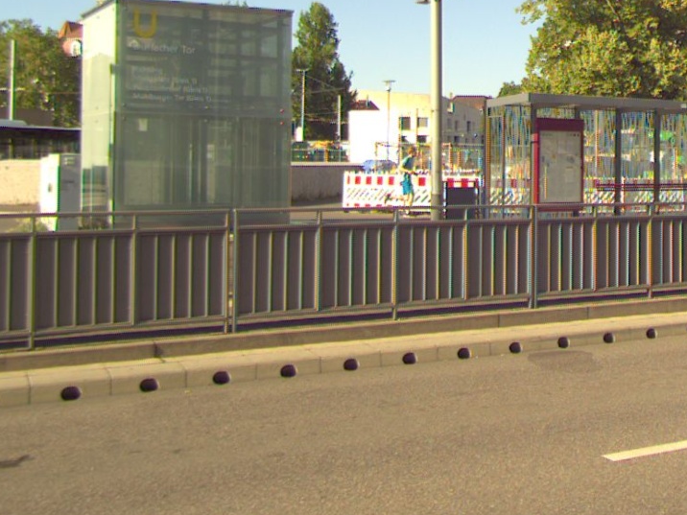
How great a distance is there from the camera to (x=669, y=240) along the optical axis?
9.51 metres

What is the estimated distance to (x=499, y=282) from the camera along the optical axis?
8.81 meters

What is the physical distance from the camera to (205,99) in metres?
18.8

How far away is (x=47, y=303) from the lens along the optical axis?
749cm

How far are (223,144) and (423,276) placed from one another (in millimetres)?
11144

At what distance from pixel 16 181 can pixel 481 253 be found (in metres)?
25.6

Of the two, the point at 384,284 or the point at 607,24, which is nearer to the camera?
the point at 384,284

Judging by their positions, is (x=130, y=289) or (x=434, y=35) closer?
(x=130, y=289)

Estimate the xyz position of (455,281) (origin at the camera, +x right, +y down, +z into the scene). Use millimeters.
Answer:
(1032, 212, 8713)

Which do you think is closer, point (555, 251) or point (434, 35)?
point (555, 251)

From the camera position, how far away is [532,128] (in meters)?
20.9

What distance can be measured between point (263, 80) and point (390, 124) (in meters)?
27.7

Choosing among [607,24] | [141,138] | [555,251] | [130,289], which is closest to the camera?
[130,289]

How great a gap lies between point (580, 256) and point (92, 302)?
4.43 metres

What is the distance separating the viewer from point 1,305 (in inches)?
295

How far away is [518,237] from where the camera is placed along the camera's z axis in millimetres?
8876

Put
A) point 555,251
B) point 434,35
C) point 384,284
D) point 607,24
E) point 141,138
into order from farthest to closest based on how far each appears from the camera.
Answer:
point 607,24, point 434,35, point 141,138, point 555,251, point 384,284

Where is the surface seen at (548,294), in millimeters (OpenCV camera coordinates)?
(2000, 370, 9150)

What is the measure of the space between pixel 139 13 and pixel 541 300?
11.7 m

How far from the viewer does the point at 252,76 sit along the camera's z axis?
1909cm

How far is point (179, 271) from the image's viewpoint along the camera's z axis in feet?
25.9

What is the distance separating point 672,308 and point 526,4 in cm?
6683

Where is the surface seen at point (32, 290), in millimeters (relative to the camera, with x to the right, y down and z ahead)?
(-2204, 200, 7485)
